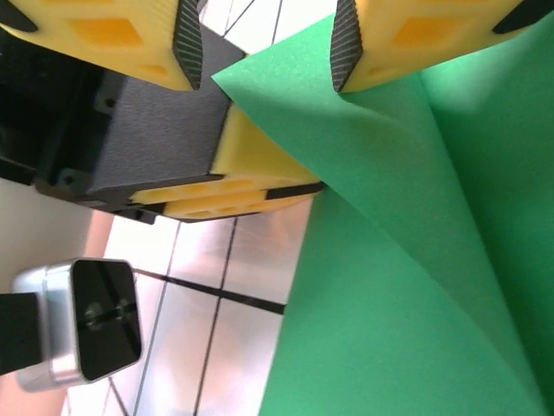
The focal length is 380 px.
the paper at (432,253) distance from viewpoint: 7.9 centimetres
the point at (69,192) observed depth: 11.2 centimetres
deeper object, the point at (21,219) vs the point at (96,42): The point at (21,219)
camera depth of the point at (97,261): 14.1 centimetres
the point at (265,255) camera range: 15.9 centimetres
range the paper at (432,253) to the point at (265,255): 8.8 centimetres
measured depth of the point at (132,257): 40.0 centimetres
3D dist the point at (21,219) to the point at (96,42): 8.9 centimetres
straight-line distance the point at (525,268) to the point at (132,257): 38.6 centimetres
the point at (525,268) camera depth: 7.3 centimetres
